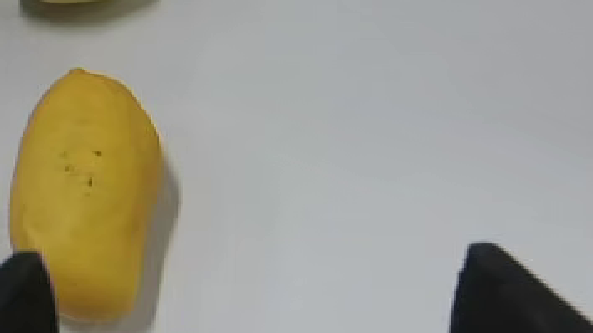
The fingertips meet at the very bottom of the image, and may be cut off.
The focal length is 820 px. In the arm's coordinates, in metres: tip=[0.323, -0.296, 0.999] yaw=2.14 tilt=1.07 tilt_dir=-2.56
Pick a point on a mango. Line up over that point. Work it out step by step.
Mango: at (82, 193)
Going straight down, the gripper lands: below the image
Offset right in the image ≈ -0.068 m
Offset up in the image ≈ 0.127 m
Image right, in the arm's axes = (cos(yaw), sin(yaw)) = (cos(2.14), sin(2.14)) = (-0.539, 0.842)
Image up, in the arm's axes = (-sin(yaw), cos(yaw)) = (-0.842, -0.539)
Move = offset right × image right + offset up × image up = -0.068 × (-0.539, 0.842) + 0.127 × (-0.842, -0.539) = (-0.070, -0.126) m
Goal = tip + move = (0.323, -0.296) + (-0.070, -0.126) = (0.253, -0.422) m
Length of the move = √((-0.070)² + (-0.126)²) = 0.144 m
Lined up to begin with (within 0.02 m)? 0.144 ≥ 0.02, so no
